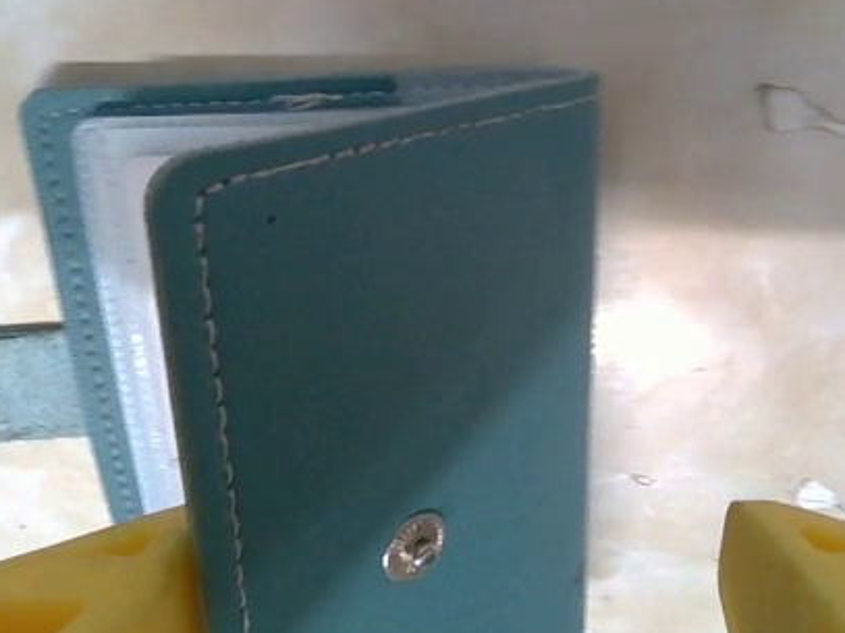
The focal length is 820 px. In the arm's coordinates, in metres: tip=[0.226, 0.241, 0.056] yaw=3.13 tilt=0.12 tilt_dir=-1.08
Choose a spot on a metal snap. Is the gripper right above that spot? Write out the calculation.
Metal snap: pixel (412, 546)
Spot straight below the gripper: (487, 460)
Error right in the image ≈ -0.009 m
Error up in the image ≈ -0.007 m
Image right, in the arm's axes = (cos(yaw), sin(yaw)) = (cos(3.13), sin(3.13)) = (-1.000, 0.012)
Image up, in the arm's axes = (-sin(yaw), cos(yaw)) = (-0.012, -1.000)
Move = error right * image right + error up * image up = -0.009 * (-1.000, 0.012) + (-0.007) * (-0.012, -1.000) = (0.009, 0.007) m
Target = tip + move = (0.226, 0.241) + (0.009, 0.007) = (0.235, 0.248) m
Length of the move = sqrt(0.009^2 + 0.007^2) = 0.011 m
Lined up (within 0.02 m)? 0.011 < 0.02, so yes
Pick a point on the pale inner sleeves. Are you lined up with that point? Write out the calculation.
Pale inner sleeves: pixel (113, 266)
Spot straight below the gripper: (487, 460)
Error right in the image ≈ -0.058 m
Error up in the image ≈ 0.017 m
Image right, in the arm's axes = (cos(yaw), sin(yaw)) = (cos(3.13), sin(3.13)) = (-1.000, 0.012)
Image up, in the arm's axes = (-sin(yaw), cos(yaw)) = (-0.012, -1.000)
Move = error right * image right + error up * image up = -0.058 * (-1.000, 0.012) + 0.017 * (-0.012, -1.000) = (0.058, -0.018) m
Target = tip + move = (0.226, 0.241) + (0.058, -0.018) = (0.284, 0.223) m
Length of the move = sqrt(0.058^2 + (-0.018)^2) = 0.061 m
Lined up (within 0.02 m)? 0.061 >= 0.02, so no
